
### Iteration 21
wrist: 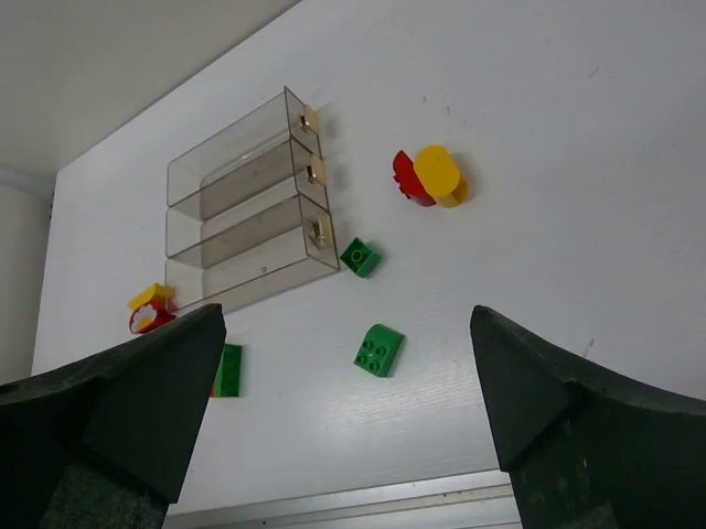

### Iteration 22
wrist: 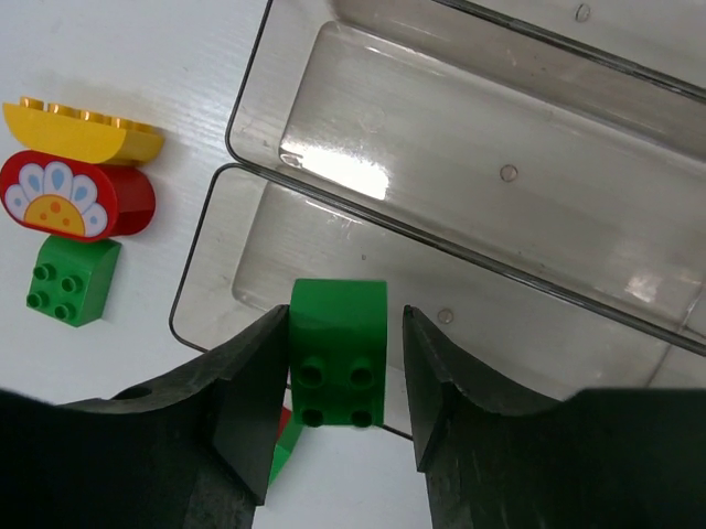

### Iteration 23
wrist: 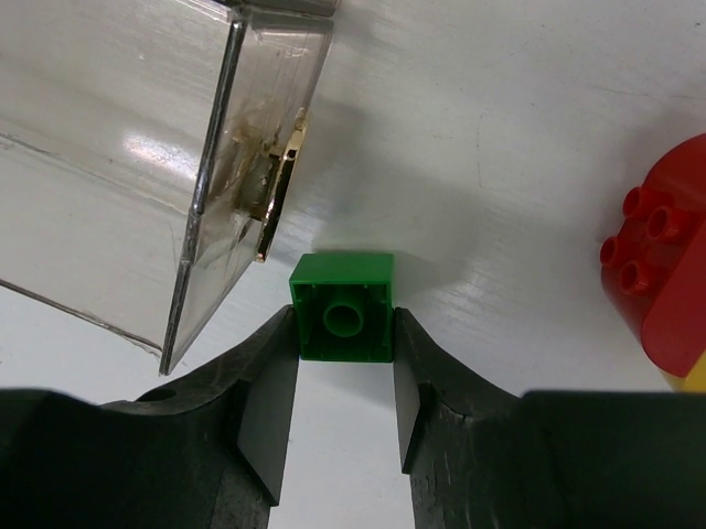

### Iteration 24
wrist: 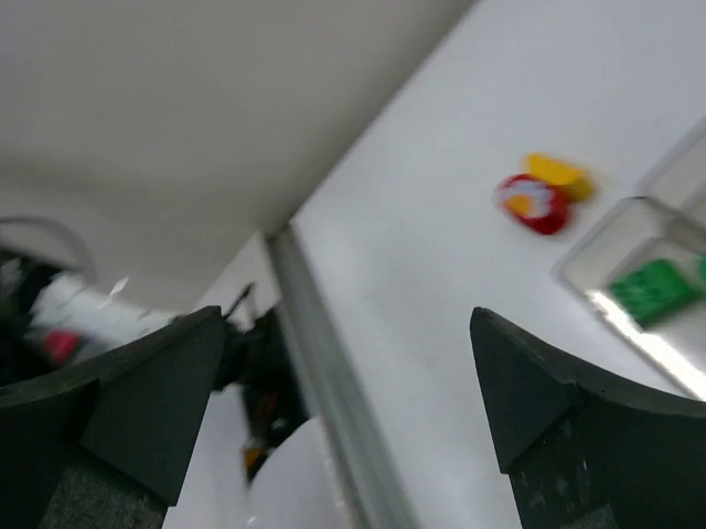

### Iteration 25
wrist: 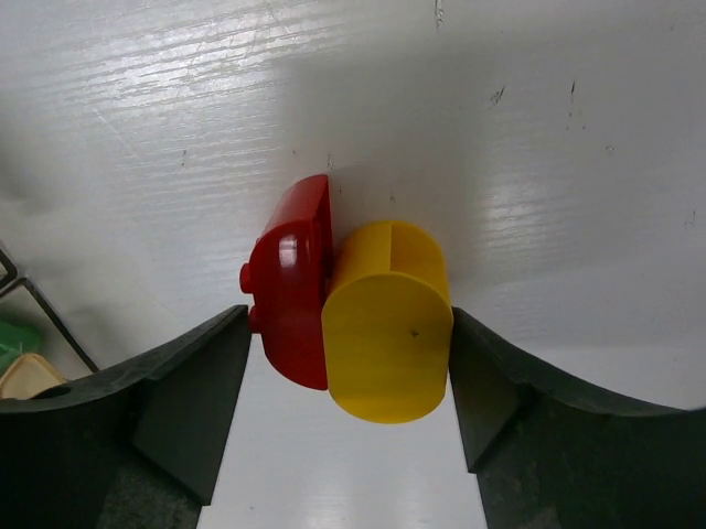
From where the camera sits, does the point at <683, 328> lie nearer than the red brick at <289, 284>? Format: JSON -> {"result": false}
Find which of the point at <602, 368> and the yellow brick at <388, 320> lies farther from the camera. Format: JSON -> {"result": "point at <602, 368>"}
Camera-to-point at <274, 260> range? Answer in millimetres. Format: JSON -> {"result_mm": 118}
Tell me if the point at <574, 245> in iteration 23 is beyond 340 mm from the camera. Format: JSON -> {"result": false}
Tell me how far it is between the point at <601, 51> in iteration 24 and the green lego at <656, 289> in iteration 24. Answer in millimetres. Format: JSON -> {"result_mm": 291}
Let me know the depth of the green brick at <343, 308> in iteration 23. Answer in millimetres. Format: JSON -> {"result_mm": 143}
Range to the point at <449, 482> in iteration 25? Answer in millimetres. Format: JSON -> {"result_mm": 220}
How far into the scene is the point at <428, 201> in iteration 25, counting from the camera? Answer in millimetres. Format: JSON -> {"result_mm": 138}
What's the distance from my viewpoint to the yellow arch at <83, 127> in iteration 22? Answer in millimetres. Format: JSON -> {"result_mm": 198}
